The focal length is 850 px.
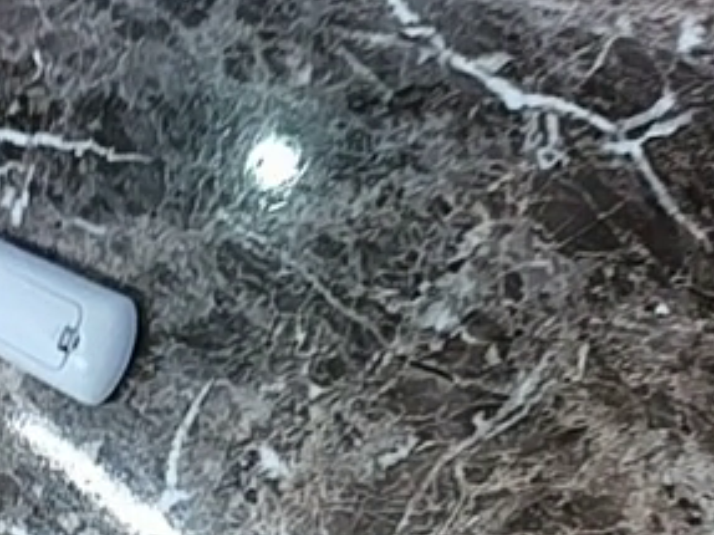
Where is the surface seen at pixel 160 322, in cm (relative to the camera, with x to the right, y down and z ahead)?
(-7.7, 2.2, 32.9)

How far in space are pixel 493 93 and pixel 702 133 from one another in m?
0.078

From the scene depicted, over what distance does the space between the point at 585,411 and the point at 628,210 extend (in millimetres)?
70

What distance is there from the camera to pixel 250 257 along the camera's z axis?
0.323 m

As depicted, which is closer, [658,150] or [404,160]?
[658,150]

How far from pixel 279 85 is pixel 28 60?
0.134 m

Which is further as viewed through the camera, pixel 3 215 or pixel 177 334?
pixel 3 215

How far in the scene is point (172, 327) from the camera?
1.074 ft

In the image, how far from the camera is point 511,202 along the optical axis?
0.979 feet

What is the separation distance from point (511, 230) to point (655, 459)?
0.094m

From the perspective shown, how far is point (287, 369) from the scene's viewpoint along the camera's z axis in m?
0.311

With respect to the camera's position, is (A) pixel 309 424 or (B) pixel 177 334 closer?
(A) pixel 309 424

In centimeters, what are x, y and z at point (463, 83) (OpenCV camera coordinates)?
(4.0, -6.8, 31.1)

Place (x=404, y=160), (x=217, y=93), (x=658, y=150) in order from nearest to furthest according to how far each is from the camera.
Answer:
(x=658, y=150), (x=404, y=160), (x=217, y=93)

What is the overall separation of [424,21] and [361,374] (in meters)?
0.136

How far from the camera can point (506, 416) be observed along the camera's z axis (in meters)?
0.286

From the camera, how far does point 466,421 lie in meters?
0.289

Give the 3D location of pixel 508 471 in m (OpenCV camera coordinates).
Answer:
(0.052, 0.069, 0.282)

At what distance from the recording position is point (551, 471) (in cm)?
27.8

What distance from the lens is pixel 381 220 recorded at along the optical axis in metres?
0.311

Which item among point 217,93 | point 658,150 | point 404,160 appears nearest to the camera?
point 658,150

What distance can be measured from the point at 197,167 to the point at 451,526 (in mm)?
170

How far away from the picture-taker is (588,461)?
0.902 ft
